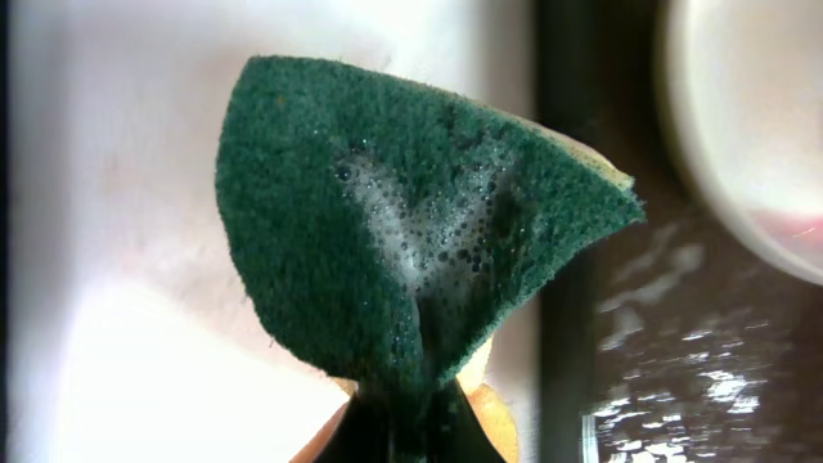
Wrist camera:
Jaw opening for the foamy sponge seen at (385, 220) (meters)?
The real-world width of the foamy sponge seen at (385, 220) is close to 0.068 m.
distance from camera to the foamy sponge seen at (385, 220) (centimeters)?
The depth of the foamy sponge seen at (385, 220) is 8.2 cm.
